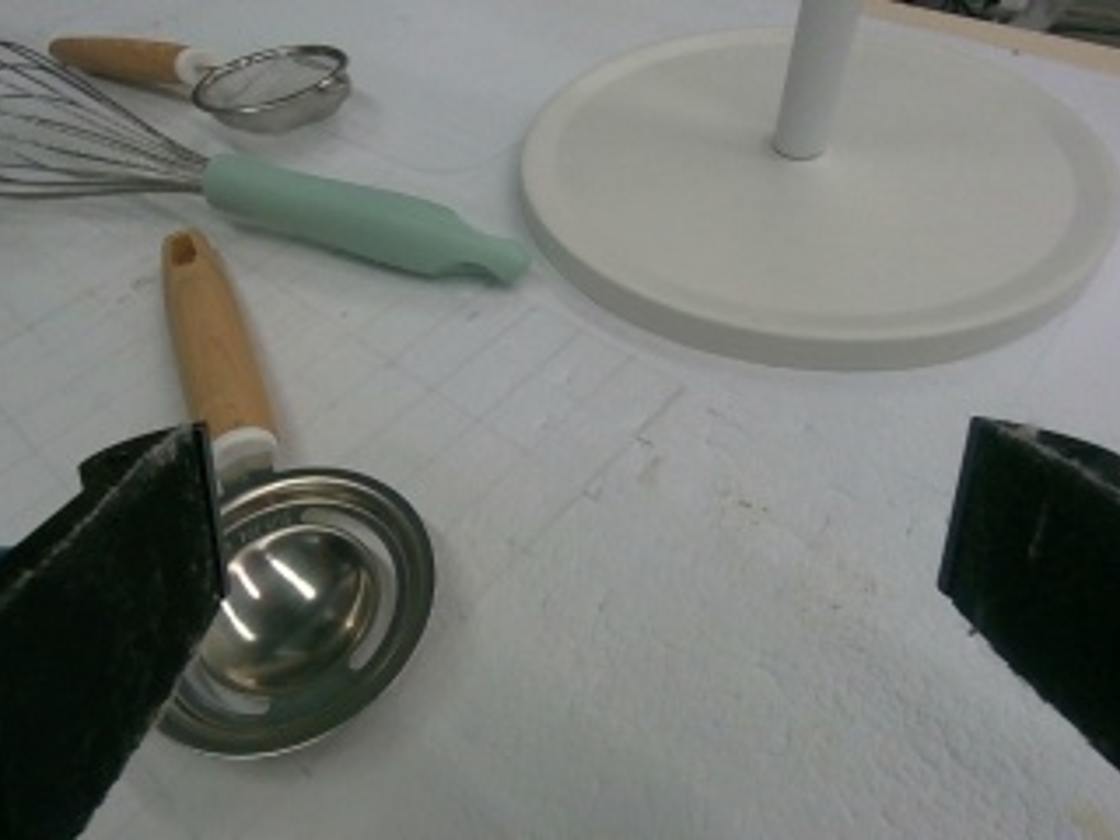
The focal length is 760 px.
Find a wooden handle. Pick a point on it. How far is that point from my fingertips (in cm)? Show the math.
Where the fingertips would meet: pixel (561, 476), depth ≈ 11.2 cm
Wooden handle: pixel (218, 344), depth ≈ 22.5 cm
Forward = object depth − fingertip depth = 22.5 − 11.2 = 11.3 cm
Right of the fingertips ≈ -9.3 cm
Down from the fingertips ≈ -3.1 cm
Distance = √(forward² + right² + down²) = √(11.3² + (-9.3)² + (-3.1)²) = 15.0 cm
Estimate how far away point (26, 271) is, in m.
0.293
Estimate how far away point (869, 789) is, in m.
0.149
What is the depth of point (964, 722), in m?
0.156
